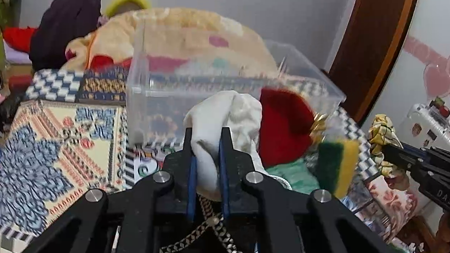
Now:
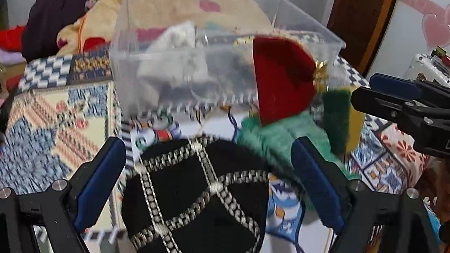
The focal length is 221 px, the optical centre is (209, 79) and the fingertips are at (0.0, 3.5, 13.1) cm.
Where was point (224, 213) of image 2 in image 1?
[217, 245]
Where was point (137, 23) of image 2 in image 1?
[146, 48]
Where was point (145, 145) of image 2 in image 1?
[147, 173]
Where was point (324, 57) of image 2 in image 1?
[324, 109]
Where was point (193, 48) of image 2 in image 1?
[204, 92]
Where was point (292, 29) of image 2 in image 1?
[297, 75]
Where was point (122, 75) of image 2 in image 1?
[134, 106]
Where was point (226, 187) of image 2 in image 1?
[221, 222]
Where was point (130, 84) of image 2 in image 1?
[140, 115]
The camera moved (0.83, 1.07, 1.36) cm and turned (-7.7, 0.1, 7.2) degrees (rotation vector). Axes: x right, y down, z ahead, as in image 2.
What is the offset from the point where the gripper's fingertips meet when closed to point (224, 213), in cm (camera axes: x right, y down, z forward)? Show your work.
Same point in image 1: (217, 245)
Lens distortion: too large to triangulate
Depth ≈ 11.1 cm
Right of the camera ≈ 0.9 cm
Down from the camera ≈ 7.8 cm
From the fingertips = (right, down, depth) − fingertips = (0.9, 7.8, 11.1) − (0.0, 3.5, 13.1) = (0.9, 4.3, -2.0) cm
Between the fingers? no
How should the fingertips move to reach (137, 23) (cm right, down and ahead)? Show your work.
Same point in image 1: (146, 48)
Lens distortion: small
Corrected for the turn = (146, 48) rotated by (7.7, -0.1, -7.2) degrees = (139, 26)
Shift in y = 26 − 23 = 3 px, too small to triangulate
Depth ≈ 30.4 cm
Right of the camera ≈ -10.6 cm
Down from the camera ≈ -8.2 cm
From the fingertips = (right, down, depth) − fingertips = (-10.6, -8.2, 30.4) − (0.0, 3.5, 13.1) = (-10.6, -11.7, 17.3) cm
Between the fingers? no
